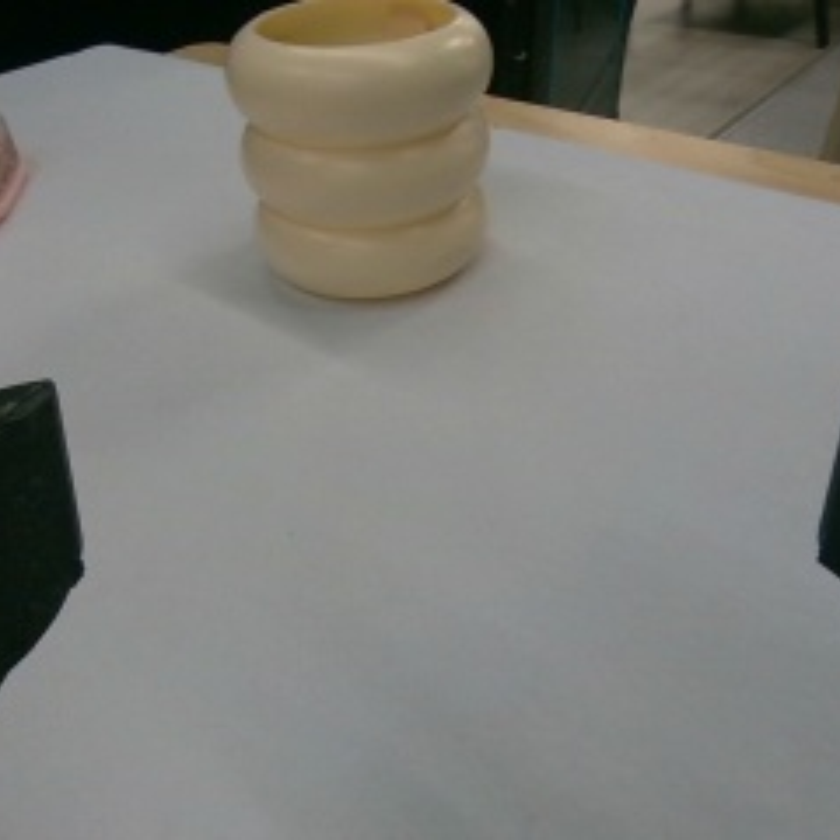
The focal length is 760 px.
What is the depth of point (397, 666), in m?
0.19
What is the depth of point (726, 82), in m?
2.58
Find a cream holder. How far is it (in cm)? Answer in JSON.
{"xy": [355, 75], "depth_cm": 25.9}
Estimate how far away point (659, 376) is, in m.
0.27
